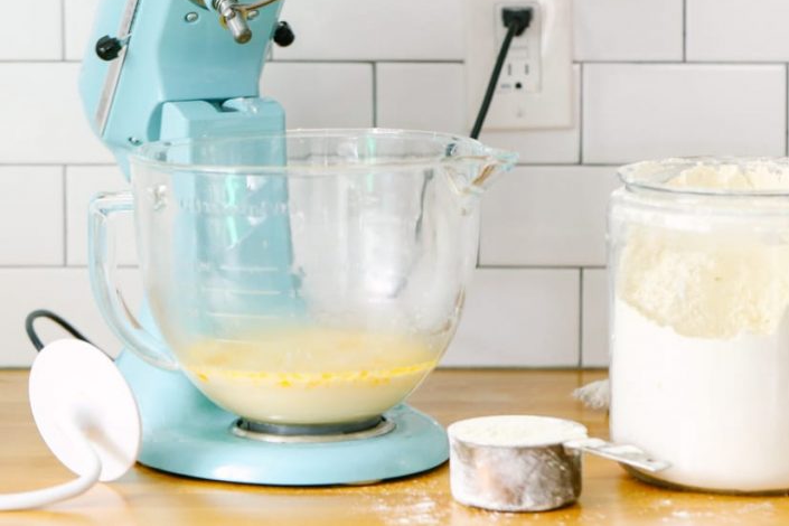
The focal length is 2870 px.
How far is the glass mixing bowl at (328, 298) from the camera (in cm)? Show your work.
Opposite edges: (90, 274), (472, 274)
Physical size ~ 25.1 cm
Size in pixels = 472 - 90 = 382 px
Distance from the camera = focal length * physical size / size in pixels = 2870 * 25.1 / 382 = 188.6 cm
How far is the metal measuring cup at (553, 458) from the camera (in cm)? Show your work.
Opposite edges: (449, 464), (666, 464)
Physical size ~ 13.9 cm
Size in pixels = 666 - 449 = 217 px
Distance from the camera = focal length * physical size / size in pixels = 2870 * 13.9 / 217 = 183.8 cm
